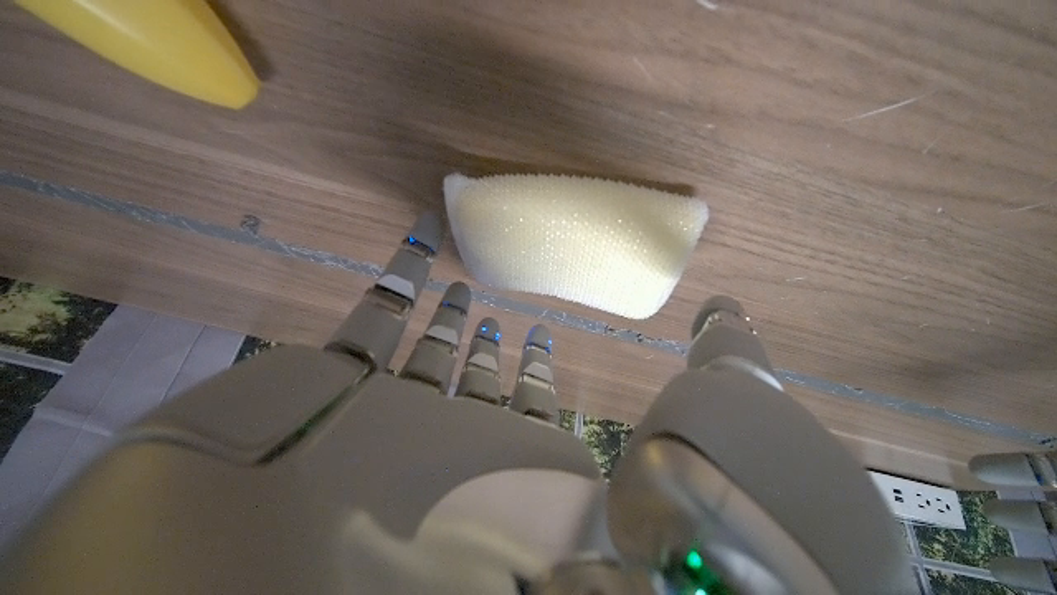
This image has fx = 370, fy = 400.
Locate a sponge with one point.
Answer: column 577, row 240
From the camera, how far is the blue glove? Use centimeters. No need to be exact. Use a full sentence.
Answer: There isn't a blue glove in this view.
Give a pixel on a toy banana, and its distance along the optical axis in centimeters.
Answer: column 141, row 45, 10 centimetres
